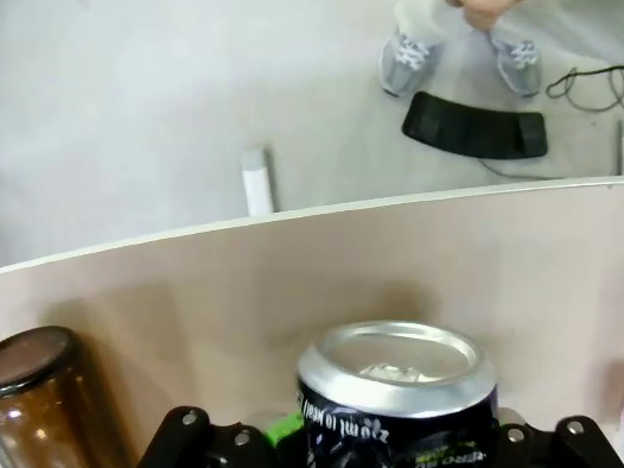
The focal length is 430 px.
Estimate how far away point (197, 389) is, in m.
0.141
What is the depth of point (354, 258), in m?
0.130
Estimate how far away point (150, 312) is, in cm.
12.9
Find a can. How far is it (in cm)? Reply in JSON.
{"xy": [399, 394], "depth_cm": 9.7}
